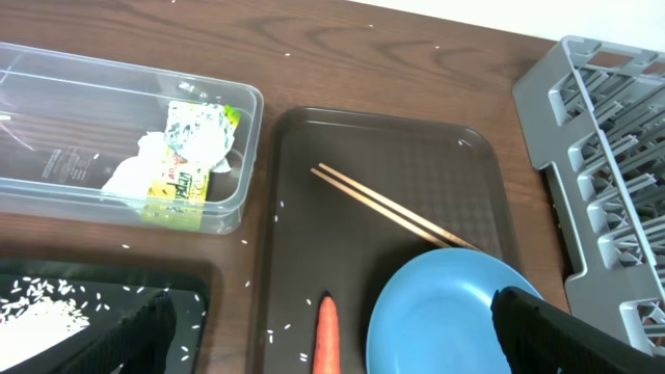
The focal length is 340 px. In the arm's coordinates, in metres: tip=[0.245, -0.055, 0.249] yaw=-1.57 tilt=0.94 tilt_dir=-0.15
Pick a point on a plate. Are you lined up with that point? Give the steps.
Plate: pixel (430, 336)
Where the gripper would land if lowered vertically: (276, 342)
Error right in the picture ≈ 0.154 m
Error up in the picture ≈ 0.009 m
Picture right, in the arm's axes = (cos(yaw), sin(yaw)) = (cos(-1.57), sin(-1.57)) = (0.001, -1.000)
Picture up, in the arm's axes = (-sin(yaw), cos(yaw)) = (1.000, 0.001)
Move = error right × picture right + error up × picture up = 0.154 × (0.001, -1.000) + 0.009 × (1.000, 0.001) = (0.009, -0.154) m
Target = tip + move = (0.245, -0.055) + (0.009, -0.154) = (0.254, -0.209) m
Distance to move = √(0.009² + (-0.154)²) = 0.154 m
Lined up (within 0.02 m)? 0.154 ≥ 0.02, so no
